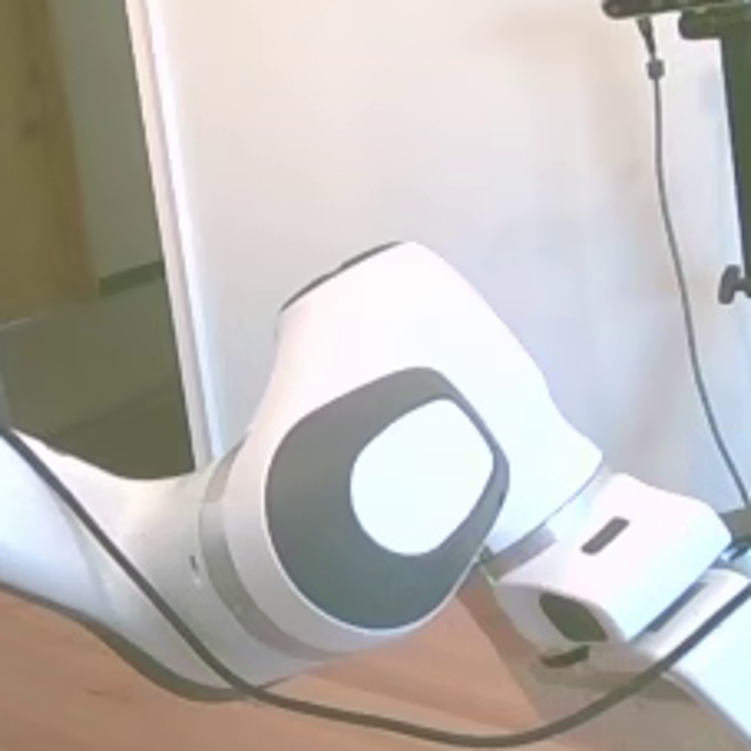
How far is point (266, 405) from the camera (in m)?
0.50
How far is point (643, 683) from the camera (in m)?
0.52
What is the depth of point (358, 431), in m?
0.46
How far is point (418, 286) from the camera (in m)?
0.52
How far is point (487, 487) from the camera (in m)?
0.48
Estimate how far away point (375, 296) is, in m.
0.51
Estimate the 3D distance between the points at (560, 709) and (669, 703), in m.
0.12
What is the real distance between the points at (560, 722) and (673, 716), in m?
0.12
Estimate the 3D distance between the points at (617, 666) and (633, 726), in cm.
3.7
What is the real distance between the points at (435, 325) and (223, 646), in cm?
15.2
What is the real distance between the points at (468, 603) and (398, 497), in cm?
10.6
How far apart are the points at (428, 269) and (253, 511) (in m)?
0.14
